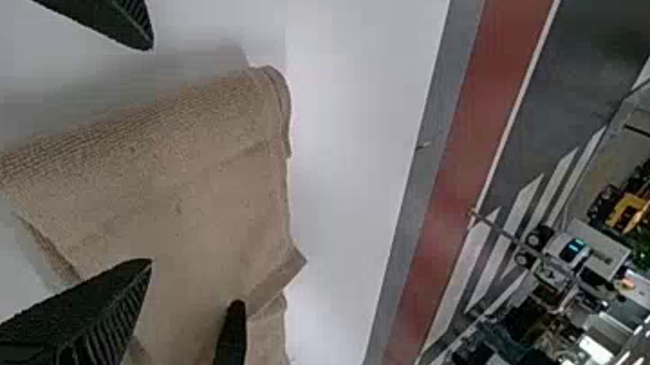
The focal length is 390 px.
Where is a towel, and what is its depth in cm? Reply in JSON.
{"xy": [154, 185], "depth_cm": 26.6}
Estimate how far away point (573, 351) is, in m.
9.050
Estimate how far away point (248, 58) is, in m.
0.293
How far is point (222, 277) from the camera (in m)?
0.358
